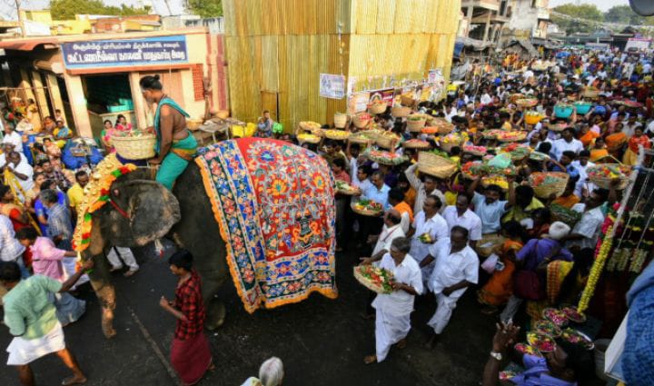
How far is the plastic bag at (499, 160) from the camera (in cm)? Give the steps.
Edge pixels: (487, 162), (512, 162)
True size ≈ 36.4 cm
Size in pixels = 512 - 487 = 25 px
Focal length ≈ 380 px
Depth = focal length · true size / size in pixels = 380 · 36.4 / 25 = 553.3 cm
